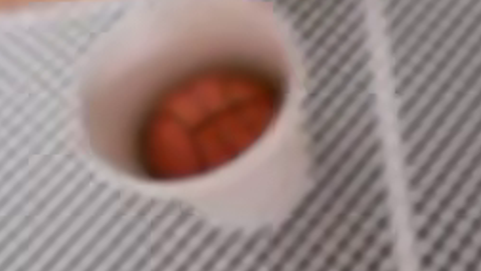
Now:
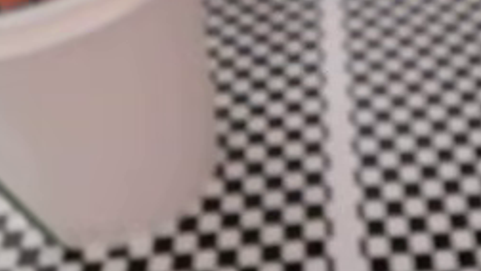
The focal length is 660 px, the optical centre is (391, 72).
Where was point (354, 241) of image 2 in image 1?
[401, 214]
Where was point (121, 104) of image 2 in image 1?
[258, 173]
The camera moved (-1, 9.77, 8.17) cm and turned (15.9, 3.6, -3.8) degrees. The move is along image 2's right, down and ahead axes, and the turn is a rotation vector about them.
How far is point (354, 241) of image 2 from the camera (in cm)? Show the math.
Match in image 1: (401, 214)
Lens distortion: small
With the camera's turn undone = (401, 214) rotated by (-15.9, -3.6, 3.8) degrees = (341, 423)
Parallax in y = 423 - 241 = 182 px
Pixels from centre = 423 - 72 = 351 px
Depth = (focal length * move down - pixels from centre * move ahead) / parallax = (660 * 9.77 - 351 * 8.17) / 182 = (6448.2 - 2867.67) / 182 = 3580.53 / 182 = 19.7 cm
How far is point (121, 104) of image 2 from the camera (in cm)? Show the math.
Match in image 1: (258, 173)
Lens distortion: small
With the camera's turn undone = (258, 173) rotated by (-15.9, -3.6, 3.8) degrees = (187, 366)
Parallax in y = 366 - 104 = 262 px
Pixels from centre = 366 - 72 = 294 px
Depth = (focal length * move down - pixels from centre * move ahead) / parallax = (660 * 9.77 - 294 * 8.17) / 262 = (6448.2 - 2401.98) / 262 = 4046.22 / 262 = 15.4 cm
